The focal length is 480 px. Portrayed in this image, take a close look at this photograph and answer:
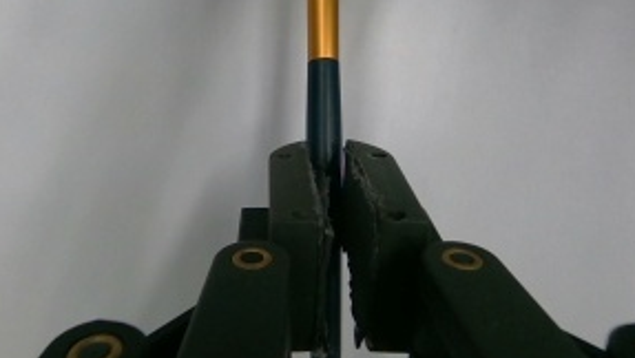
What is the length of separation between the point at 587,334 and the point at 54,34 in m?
0.17

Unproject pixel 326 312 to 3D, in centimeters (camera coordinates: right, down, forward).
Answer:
(0.1, 2.5, 9.1)

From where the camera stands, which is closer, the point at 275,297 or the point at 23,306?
the point at 275,297

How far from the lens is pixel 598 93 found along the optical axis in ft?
0.49

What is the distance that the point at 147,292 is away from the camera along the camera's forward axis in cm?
12.9

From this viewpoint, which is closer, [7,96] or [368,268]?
[368,268]

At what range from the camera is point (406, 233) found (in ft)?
0.25

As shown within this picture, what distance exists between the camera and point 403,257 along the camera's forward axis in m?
0.08

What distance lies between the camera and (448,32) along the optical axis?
0.482ft

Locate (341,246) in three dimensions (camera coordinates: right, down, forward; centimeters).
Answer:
(0.5, 1.3, 9.5)

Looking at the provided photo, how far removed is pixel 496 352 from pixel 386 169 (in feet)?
0.13

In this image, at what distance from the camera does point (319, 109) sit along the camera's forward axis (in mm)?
95

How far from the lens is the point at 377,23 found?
14.5cm

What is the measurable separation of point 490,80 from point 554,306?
0.07 m

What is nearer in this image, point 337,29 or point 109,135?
point 337,29

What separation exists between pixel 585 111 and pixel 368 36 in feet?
0.23

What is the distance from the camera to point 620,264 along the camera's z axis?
0.467ft

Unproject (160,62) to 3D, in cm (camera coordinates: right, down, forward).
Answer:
(-4.7, -3.4, 13.8)

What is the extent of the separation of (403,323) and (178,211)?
7.6 centimetres

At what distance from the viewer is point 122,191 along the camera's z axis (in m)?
0.13

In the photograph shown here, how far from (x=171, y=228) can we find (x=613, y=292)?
125 mm

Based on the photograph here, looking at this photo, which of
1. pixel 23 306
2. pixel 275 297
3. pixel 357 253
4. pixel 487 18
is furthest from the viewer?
pixel 487 18

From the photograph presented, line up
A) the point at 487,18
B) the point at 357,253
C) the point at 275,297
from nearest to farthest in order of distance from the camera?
the point at 275,297 → the point at 357,253 → the point at 487,18
